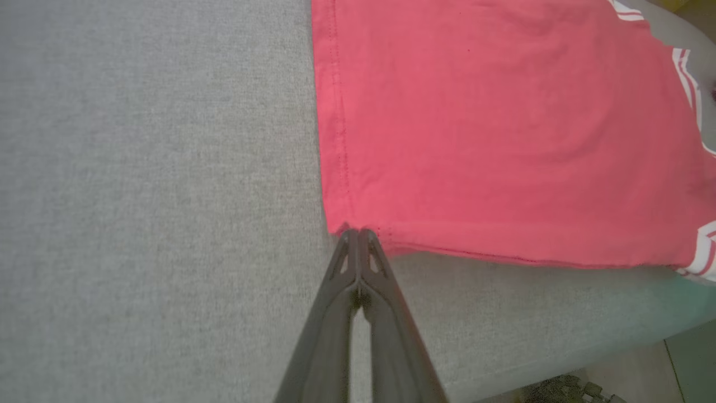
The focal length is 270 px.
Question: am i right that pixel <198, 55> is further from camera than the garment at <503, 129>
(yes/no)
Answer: No

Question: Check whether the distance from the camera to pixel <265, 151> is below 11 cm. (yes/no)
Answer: No

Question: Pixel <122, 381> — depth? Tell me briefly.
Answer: Close to 12.6 cm.

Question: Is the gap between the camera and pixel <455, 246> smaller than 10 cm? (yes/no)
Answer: No

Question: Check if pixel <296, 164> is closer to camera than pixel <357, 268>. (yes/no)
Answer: No

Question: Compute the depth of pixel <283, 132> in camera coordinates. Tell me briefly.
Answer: Roughly 16.7 cm.

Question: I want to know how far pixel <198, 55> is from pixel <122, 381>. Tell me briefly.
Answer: That's roughly 18.7 cm.

